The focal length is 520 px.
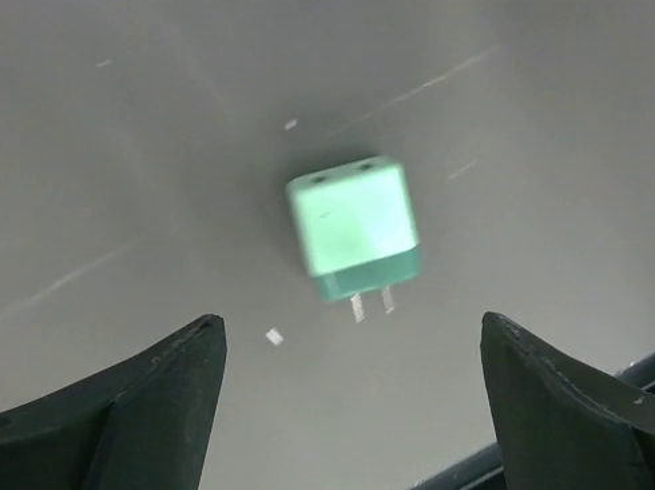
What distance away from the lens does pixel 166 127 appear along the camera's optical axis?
189mm

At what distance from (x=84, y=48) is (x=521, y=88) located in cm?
16.0

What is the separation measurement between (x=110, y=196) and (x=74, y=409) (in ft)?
0.416

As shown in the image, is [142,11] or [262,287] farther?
[262,287]

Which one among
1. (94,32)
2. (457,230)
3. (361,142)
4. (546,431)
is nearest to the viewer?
(546,431)

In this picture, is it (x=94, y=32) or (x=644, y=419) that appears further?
(x=94, y=32)

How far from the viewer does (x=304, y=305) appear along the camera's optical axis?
222 millimetres

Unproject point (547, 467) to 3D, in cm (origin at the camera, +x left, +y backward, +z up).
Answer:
(-4.1, -9.4, -4.2)

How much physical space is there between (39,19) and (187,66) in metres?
0.047

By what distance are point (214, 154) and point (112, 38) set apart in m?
0.050

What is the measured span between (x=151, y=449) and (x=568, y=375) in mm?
78

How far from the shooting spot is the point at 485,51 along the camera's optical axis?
19.8 cm

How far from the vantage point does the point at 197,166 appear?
19.5 centimetres

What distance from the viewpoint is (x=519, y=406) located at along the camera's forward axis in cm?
11.1

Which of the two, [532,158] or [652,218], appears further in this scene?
[652,218]

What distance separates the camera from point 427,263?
0.225 metres

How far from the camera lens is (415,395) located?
0.817 ft

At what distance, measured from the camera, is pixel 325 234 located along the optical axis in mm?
185

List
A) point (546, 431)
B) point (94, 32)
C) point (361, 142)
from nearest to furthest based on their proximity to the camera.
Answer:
1. point (546, 431)
2. point (94, 32)
3. point (361, 142)

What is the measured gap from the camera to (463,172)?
0.701 ft

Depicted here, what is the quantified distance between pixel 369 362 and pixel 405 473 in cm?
7.4

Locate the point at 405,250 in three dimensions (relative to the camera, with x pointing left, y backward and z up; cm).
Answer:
(-2.9, -19.1, -0.2)

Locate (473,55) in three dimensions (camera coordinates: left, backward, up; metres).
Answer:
(-0.056, -0.198, 0.072)
